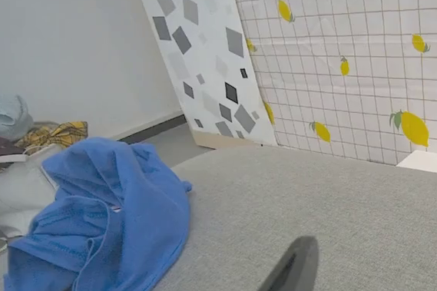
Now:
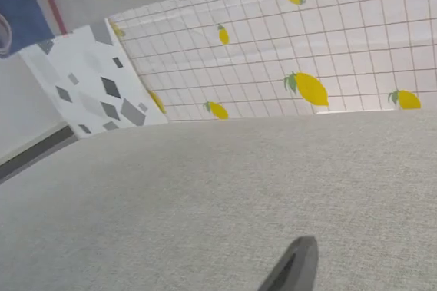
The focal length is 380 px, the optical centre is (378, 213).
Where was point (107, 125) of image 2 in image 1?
[218, 124]
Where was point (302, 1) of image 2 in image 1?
[426, 49]
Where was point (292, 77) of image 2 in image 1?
[399, 115]
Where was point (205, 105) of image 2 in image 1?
[311, 124]
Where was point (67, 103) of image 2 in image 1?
[189, 98]
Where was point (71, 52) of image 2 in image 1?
[204, 56]
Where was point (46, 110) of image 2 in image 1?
[169, 100]
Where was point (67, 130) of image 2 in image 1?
[182, 118]
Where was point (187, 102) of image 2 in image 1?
[296, 118]
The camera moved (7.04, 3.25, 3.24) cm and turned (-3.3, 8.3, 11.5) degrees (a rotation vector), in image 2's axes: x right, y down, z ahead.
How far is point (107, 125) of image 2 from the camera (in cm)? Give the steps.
Match in image 1: (218, 124)
Lens distortion: too large to triangulate
Depth by eye ≈ 134.7 cm
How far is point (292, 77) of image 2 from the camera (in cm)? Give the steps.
Match in image 1: (399, 115)
Lens distortion: small
Corrected for the turn = (399, 115) rotated by (3.3, -8.3, -11.5) degrees = (321, 94)
Parallax in x = 321 - 292 = 29 px
Pixels from centre = 321 - 378 = -57 px
Depth = (focal length × move right - pixels from centre × move ahead) / parallax = (380 × 7.04 - (-57) × 3.24) / 29 = (2675.2 - (-184.68)) / 29 = 2859.88 / 29 = 98.6 cm
